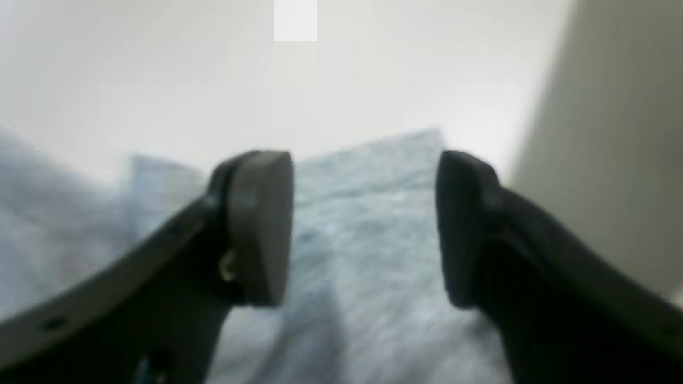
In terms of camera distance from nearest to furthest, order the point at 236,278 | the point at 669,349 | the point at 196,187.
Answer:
the point at 669,349 → the point at 236,278 → the point at 196,187

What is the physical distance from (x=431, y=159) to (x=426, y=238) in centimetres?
4.2

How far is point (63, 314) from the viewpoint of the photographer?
5.7 cm

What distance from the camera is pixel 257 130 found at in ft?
0.618

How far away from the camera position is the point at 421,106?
20.2 cm

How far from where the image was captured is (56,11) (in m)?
0.192

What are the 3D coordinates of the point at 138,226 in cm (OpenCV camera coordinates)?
(-9.1, 1.6, 17.2)

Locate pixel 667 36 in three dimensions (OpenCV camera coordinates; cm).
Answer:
(21.6, -10.3, 23.3)

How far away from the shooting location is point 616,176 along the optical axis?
20.5 cm

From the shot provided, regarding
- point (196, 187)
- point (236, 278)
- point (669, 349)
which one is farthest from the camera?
point (196, 187)

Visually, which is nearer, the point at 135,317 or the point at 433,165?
the point at 135,317

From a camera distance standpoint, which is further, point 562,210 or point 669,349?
point 562,210

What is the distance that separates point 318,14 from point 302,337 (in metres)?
0.168

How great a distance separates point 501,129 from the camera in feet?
0.668

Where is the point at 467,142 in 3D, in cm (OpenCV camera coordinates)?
(6.9, -2.7, 20.0)

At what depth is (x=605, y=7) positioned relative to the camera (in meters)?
0.232

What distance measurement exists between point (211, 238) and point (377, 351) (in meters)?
0.109

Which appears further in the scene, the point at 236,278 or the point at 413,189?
the point at 413,189

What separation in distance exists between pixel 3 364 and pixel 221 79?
0.168 metres

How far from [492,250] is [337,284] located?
10.6cm

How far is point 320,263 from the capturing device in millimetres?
175

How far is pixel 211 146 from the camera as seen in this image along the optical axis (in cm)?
18.4

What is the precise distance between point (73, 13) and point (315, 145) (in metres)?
0.137
